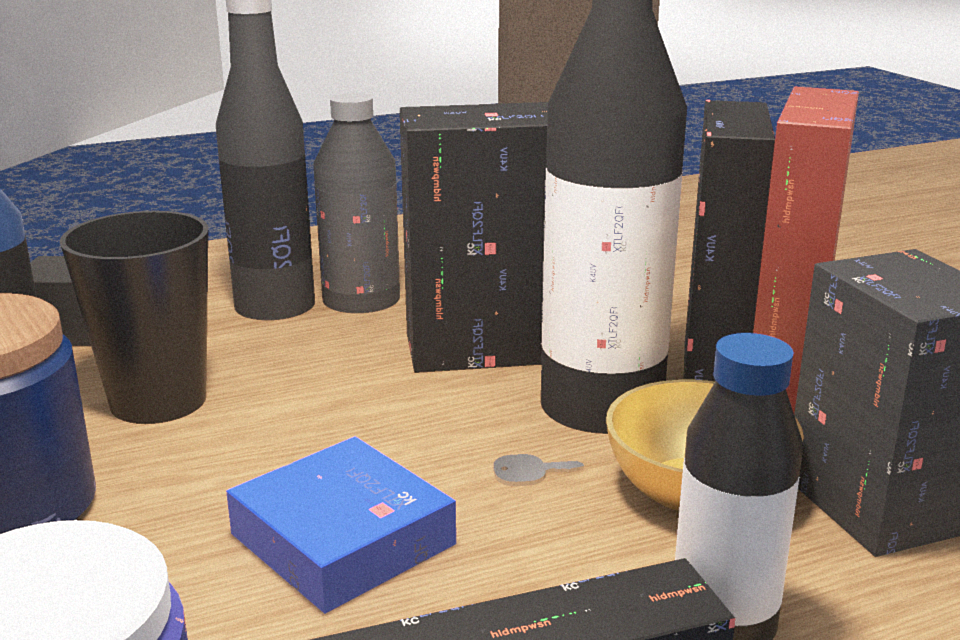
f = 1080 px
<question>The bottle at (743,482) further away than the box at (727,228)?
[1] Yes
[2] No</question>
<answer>2</answer>
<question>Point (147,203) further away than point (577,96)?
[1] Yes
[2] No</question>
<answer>1</answer>
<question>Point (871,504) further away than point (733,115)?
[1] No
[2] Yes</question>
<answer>1</answer>
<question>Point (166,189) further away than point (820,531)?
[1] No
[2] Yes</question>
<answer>2</answer>
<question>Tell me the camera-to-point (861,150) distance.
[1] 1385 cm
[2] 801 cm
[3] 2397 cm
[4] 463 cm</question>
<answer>4</answer>
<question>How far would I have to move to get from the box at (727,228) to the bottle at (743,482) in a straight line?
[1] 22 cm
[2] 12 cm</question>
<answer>1</answer>
